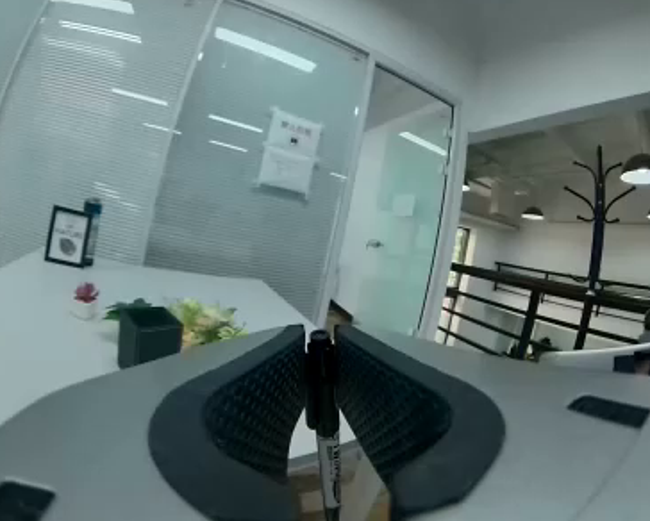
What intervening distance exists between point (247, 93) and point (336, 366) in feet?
5.398

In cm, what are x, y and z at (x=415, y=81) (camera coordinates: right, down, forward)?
(73.3, -137.7, 174.5)

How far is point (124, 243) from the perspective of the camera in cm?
124.8

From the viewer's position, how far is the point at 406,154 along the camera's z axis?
79.49 inches

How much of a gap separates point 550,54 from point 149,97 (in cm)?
286.3

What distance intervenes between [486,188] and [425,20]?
3.694 m

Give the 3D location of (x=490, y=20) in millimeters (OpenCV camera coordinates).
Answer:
(1681, -2235, 1713)

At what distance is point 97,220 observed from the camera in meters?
0.837

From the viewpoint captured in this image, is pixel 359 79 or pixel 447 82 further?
pixel 447 82

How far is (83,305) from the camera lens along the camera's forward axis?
524mm

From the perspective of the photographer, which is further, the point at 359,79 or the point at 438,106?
the point at 438,106

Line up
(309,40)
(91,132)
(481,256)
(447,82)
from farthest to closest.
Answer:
1. (481,256)
2. (447,82)
3. (309,40)
4. (91,132)

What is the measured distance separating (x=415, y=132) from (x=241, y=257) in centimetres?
167.6

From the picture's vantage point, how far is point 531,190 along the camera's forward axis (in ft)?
14.461

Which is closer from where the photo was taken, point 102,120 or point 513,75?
point 102,120

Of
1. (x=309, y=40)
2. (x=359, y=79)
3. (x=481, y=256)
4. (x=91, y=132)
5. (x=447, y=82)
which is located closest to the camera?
(x=91, y=132)

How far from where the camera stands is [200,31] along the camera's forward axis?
44.65 inches

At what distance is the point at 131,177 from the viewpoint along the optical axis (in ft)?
3.918

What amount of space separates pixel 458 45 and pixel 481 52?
303 millimetres

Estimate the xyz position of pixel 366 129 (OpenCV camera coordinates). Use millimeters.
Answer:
(322, -966, 1826)

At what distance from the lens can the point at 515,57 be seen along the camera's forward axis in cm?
161.1

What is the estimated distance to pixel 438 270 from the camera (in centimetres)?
212.6

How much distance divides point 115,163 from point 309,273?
1293 mm
